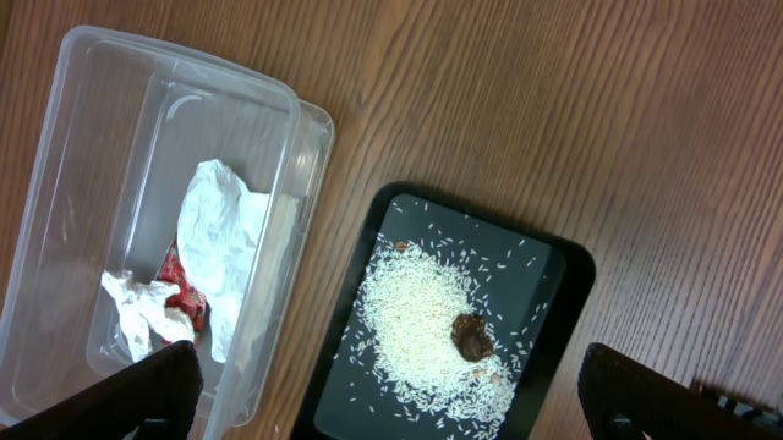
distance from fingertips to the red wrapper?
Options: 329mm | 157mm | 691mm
329mm
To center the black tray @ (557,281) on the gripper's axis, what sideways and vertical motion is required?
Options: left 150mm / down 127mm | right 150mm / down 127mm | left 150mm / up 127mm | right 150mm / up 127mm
right 150mm / down 127mm
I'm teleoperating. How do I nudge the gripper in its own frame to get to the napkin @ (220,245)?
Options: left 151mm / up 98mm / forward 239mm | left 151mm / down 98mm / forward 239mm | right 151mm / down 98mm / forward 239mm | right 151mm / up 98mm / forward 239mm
left 151mm / down 98mm / forward 239mm
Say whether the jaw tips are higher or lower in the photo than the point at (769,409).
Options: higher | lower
higher
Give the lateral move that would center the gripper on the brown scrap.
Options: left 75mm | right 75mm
right 75mm
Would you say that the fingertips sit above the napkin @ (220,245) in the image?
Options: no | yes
no
